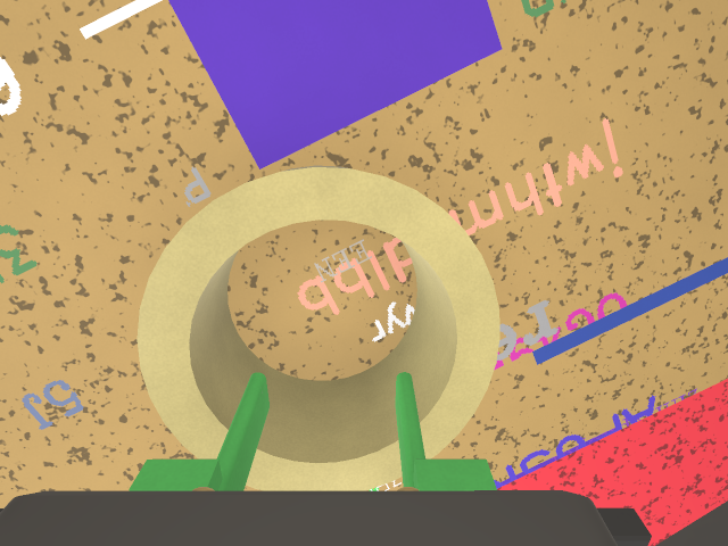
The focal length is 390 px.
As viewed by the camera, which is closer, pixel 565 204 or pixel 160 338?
pixel 160 338

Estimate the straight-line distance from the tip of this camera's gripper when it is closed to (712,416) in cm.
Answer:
20.9

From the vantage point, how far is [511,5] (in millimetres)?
137

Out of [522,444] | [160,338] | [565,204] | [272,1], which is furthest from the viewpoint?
[522,444]

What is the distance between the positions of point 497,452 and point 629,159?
14.2cm

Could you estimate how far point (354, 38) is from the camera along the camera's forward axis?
0.134 meters

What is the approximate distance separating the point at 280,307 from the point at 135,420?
0.255 ft

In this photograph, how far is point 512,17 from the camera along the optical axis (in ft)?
0.452

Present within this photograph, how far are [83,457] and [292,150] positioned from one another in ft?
0.508

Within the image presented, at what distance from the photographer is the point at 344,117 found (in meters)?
0.140

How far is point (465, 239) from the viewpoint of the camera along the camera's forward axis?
10.7 cm

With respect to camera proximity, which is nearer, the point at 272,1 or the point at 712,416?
the point at 272,1

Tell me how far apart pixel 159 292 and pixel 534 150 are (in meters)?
0.139

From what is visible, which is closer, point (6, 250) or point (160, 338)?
point (160, 338)

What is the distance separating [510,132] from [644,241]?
7.9 centimetres

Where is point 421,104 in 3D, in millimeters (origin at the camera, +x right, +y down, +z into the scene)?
(21, -61, 142)

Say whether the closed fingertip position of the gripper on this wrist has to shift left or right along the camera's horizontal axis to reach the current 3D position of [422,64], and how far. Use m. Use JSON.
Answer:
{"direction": "right", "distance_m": 0.030}

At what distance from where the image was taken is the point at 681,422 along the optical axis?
198mm

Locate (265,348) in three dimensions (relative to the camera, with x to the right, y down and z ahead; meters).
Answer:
(-0.040, 0.031, 0.161)

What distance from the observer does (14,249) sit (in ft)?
0.457

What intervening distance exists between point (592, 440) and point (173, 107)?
0.770ft

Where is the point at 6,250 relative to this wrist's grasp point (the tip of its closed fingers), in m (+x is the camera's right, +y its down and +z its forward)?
(-0.118, -0.043, 0.022)

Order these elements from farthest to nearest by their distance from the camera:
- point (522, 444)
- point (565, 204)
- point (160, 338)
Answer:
point (522, 444)
point (565, 204)
point (160, 338)

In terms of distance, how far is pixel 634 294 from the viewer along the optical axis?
174mm

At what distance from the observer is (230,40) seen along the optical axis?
5.10 inches

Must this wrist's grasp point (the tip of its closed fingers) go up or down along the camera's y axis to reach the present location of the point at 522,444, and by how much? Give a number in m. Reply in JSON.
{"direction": "down", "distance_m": 0.048}

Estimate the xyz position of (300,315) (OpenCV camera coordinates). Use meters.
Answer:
(-0.026, 0.017, 0.159)
